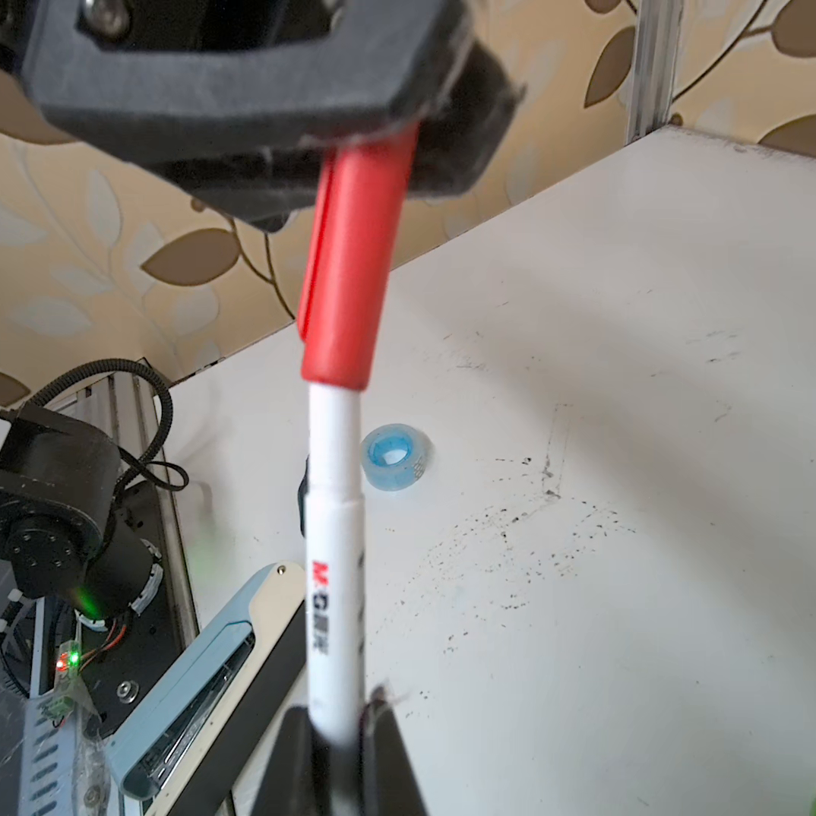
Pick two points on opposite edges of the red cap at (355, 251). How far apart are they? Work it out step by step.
Real size: about 1.2 cm
Edges: (312, 243), (391, 259)
Apparent size = sqrt((391 - 312)^2 + (259 - 243)^2) = 81 px
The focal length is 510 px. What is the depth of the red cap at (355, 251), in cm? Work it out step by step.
Distance = focal length * real size / apparent size = 510 * 1.2 / 81 = 7.6 cm
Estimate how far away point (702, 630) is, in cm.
27.7
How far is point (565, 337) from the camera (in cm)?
45.1
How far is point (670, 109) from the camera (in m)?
0.666
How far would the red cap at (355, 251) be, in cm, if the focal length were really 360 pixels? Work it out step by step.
Distance = focal length * real size / apparent size = 360 * 1.2 / 81 = 5.3 cm
